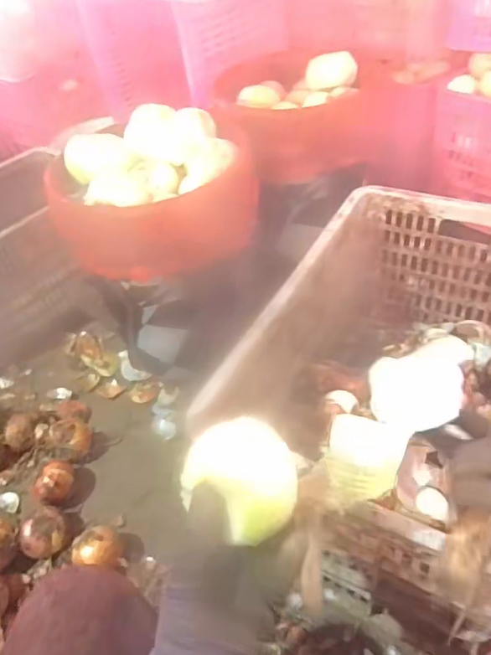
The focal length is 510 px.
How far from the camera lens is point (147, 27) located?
122.7 cm

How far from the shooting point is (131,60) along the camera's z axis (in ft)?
4.191

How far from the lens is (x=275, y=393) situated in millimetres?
727

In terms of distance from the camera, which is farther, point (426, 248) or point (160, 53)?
point (160, 53)

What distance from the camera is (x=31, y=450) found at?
3.295ft

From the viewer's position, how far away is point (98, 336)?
47.66 inches

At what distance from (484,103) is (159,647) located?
1.078 meters

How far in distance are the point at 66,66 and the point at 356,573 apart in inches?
60.15

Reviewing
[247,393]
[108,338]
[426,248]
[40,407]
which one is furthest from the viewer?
[108,338]

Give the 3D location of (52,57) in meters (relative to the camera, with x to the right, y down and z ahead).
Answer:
(-0.550, -0.770, 1.456)

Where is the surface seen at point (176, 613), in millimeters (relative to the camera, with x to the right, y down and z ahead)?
(-44, 183, 328)

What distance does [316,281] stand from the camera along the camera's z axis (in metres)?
0.724

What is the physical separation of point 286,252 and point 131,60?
2.325ft

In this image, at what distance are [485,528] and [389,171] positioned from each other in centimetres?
109.4

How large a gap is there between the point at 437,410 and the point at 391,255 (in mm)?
538

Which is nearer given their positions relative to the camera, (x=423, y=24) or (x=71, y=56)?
(x=423, y=24)

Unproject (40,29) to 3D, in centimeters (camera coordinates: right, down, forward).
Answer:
(-55.9, -81.3, 139.5)

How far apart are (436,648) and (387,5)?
111.0 cm

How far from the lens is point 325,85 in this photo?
3.191ft

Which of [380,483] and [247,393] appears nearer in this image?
[380,483]

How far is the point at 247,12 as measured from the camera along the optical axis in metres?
1.006

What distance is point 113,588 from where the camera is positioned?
0.410m

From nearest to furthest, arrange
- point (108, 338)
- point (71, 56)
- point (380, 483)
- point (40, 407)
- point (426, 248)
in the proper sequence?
1. point (380, 483)
2. point (426, 248)
3. point (40, 407)
4. point (108, 338)
5. point (71, 56)
